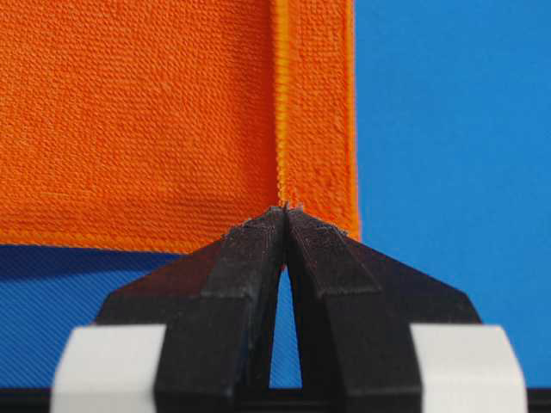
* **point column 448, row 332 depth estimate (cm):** 7.1
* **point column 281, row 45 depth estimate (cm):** 19.1
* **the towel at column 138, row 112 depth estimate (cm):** 18.2
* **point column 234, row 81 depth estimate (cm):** 18.8
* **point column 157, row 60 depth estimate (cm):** 18.4
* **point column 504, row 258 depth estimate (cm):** 20.7
